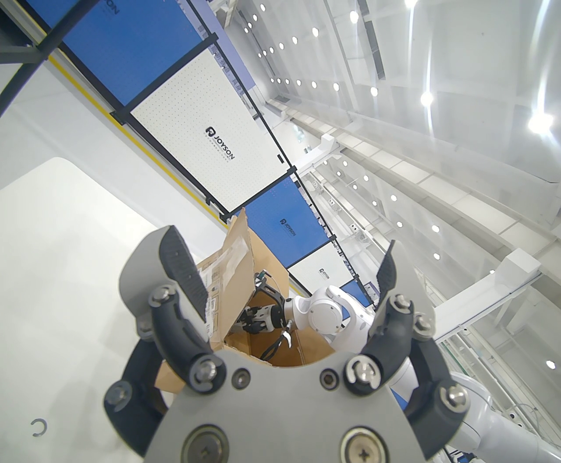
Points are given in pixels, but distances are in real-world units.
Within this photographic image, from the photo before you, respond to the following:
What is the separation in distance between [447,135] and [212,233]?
6.312 m

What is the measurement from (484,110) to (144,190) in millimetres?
6265

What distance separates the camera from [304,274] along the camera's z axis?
12.968 feet

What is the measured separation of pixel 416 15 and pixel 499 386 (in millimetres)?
9614

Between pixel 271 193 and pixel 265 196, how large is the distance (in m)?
0.088

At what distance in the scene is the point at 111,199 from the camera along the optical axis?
0.485 m

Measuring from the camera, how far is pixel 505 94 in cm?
350.6

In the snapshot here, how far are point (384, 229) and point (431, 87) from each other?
14.679ft

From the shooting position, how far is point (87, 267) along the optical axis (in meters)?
0.354

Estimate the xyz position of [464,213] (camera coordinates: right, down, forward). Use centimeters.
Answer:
(464.5, -45.8, 528.4)

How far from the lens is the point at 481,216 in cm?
503.7

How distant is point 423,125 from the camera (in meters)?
5.609

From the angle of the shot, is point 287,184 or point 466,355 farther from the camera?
point 466,355

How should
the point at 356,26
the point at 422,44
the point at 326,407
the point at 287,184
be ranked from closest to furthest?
1. the point at 326,407
2. the point at 287,184
3. the point at 422,44
4. the point at 356,26

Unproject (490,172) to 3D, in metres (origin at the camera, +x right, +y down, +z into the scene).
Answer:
(5.040, -1.467, 4.856)

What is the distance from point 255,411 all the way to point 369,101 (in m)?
8.153

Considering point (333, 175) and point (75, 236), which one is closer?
point (75, 236)

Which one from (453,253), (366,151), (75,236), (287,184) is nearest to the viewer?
(75,236)

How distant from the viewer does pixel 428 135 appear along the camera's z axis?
18.647 ft

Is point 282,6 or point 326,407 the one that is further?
point 282,6

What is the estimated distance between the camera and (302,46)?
694.3 centimetres

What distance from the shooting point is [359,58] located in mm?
5613

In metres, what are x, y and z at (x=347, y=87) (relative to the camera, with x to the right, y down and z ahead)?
(1.984, -4.762, 6.745)
